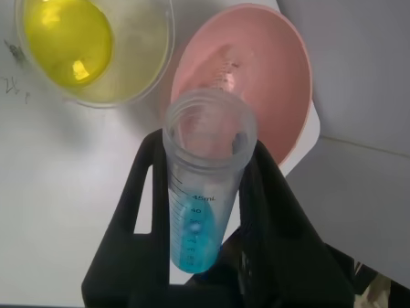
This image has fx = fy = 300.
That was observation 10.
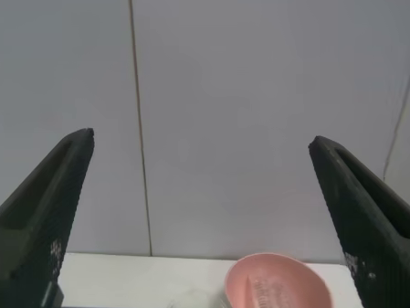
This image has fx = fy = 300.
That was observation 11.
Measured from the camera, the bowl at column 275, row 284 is 50.1 centimetres away.
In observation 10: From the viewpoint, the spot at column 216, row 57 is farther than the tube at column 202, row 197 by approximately 17.2 centimetres.
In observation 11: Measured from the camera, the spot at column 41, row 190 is 8.4 centimetres away.
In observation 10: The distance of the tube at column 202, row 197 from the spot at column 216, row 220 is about 1.9 centimetres.
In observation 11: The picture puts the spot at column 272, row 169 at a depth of 51.3 centimetres.
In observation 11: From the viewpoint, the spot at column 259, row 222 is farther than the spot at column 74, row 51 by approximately 13.1 centimetres.
